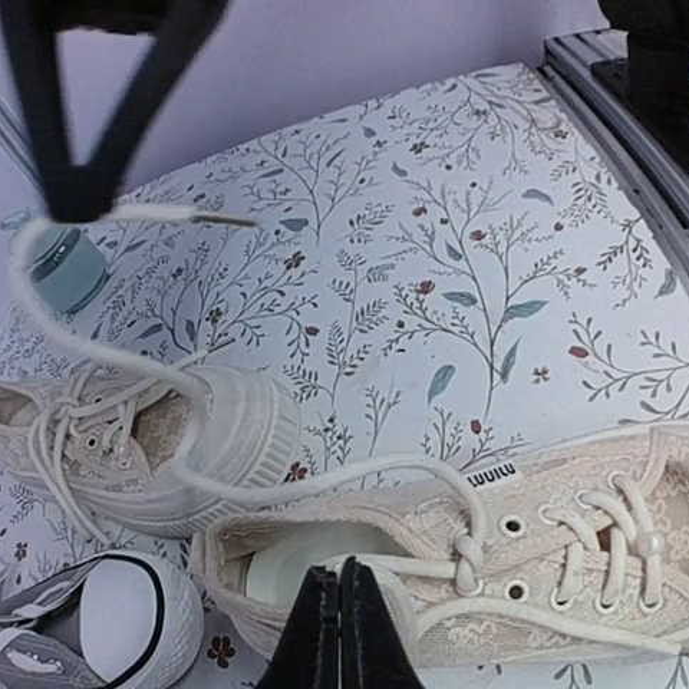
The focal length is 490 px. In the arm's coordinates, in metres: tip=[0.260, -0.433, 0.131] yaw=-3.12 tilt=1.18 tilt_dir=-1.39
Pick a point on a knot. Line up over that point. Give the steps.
Knot: at (468, 587)
Spot straight below the gripper: (406, 617)
Offset right in the picture ≈ 0.020 m
Offset up in the picture ≈ 0.008 m
Picture right, in the arm's axes = (cos(yaw), sin(yaw)) = (cos(-3.12), sin(-3.12)) = (-1.000, -0.022)
Picture up, in the arm's axes = (-sin(yaw), cos(yaw)) = (0.022, -1.000)
Move = offset right · picture right + offset up · picture up = 0.020 · (-1.000, -0.022) + 0.008 · (0.022, -1.000) = (-0.020, -0.008) m
Goal = tip + move = (0.260, -0.433) + (-0.020, -0.008) = (0.240, -0.441) m
Distance to move = √((-0.020)² + (-0.008)²) = 0.022 m
Lined up before moving (within 0.02 m)? 0.022 ≥ 0.02, so no
